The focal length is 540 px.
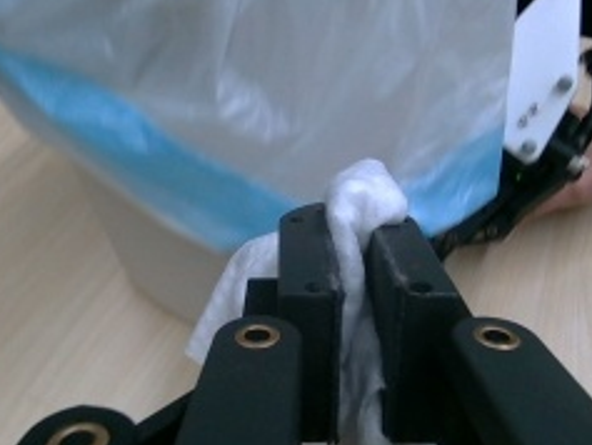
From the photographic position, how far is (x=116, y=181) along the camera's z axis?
7.37 inches

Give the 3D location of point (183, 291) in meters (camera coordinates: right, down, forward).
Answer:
(-0.063, 0.039, 0.307)

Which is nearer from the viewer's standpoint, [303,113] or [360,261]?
[360,261]

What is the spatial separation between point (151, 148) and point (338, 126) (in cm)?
6.0

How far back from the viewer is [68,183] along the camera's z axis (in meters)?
0.429

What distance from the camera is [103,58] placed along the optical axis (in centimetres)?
16.8

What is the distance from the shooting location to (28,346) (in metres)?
0.337

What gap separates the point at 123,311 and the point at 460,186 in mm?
231

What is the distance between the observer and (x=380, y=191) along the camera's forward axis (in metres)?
0.110

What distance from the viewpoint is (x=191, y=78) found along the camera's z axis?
0.517ft

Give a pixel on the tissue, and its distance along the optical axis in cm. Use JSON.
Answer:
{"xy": [353, 213], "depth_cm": 10.9}

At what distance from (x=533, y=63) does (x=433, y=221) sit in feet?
0.335

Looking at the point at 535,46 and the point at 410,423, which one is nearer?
the point at 410,423

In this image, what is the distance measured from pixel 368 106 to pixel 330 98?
0.040 feet

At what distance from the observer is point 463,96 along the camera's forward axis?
213 millimetres

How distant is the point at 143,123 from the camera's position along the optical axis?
17.2 cm

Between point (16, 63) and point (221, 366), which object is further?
point (16, 63)

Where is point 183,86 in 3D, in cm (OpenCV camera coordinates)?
(-3.3, -4.0, 16.0)
